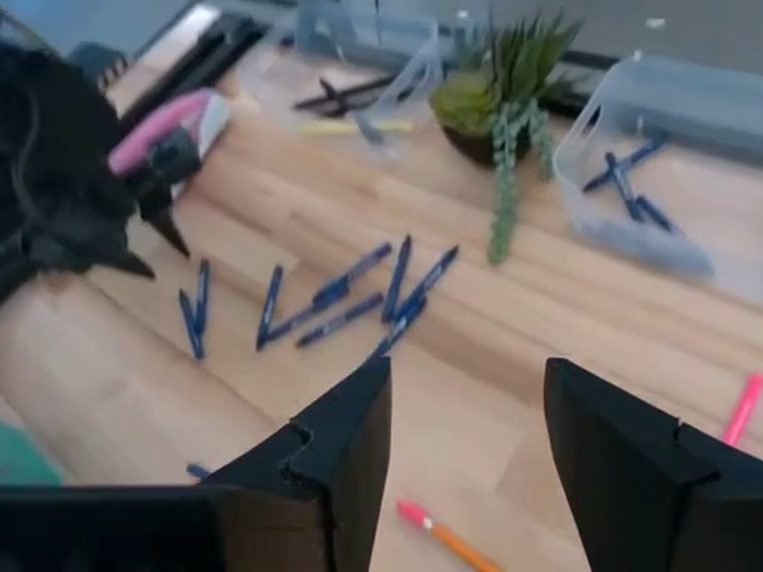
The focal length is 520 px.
Is 30 inches more than the distance from the fingertips to the orange pencil at column 409, row 509?
Yes
